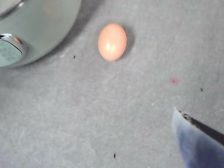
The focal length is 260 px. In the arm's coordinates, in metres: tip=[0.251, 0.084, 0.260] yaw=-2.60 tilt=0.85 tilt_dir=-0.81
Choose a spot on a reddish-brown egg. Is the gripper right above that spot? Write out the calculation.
Reddish-brown egg: at (111, 41)
Going straight down, the gripper lands at: (130, 164)
Error right in the picture: about -0.012 m
Error up in the picture: about 0.160 m
Picture right, in the arm's axes = (cos(yaw), sin(yaw)) = (cos(-2.60), sin(-2.60)) = (-0.857, -0.516)
Picture up, in the arm's axes = (-sin(yaw), cos(yaw)) = (0.516, -0.857)
Move = error right * picture right + error up * picture up = -0.012 * (-0.857, -0.516) + 0.160 * (0.516, -0.857) = (0.093, -0.131) m
New position = tip + move = (0.251, 0.084) + (0.093, -0.131) = (0.344, -0.047) m
Distance to move = sqrt(0.093^2 + (-0.131)^2) = 0.161 m
Lined up (within 0.02 m)? 0.161 >= 0.02, so no
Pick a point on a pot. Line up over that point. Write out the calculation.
Pot: at (14, 19)
Going straight down, the gripper lands at: (130, 164)
Error right in the picture: about -0.120 m
Error up in the picture: about 0.156 m
Picture right, in the arm's axes = (cos(yaw), sin(yaw)) = (cos(-2.60), sin(-2.60)) = (-0.857, -0.516)
Picture up, in the arm's axes = (-sin(yaw), cos(yaw)) = (0.516, -0.857)
Move = error right * picture right + error up * picture up = -0.120 * (-0.857, -0.516) + 0.156 * (0.516, -0.857) = (0.183, -0.072) m
New position = tip + move = (0.251, 0.084) + (0.183, -0.072) = (0.434, 0.012) m
Distance to move = sqrt(0.183^2 + (-0.072)^2) = 0.197 m
Lined up before the move (within 0.02 m)? 0.197 >= 0.02, so no
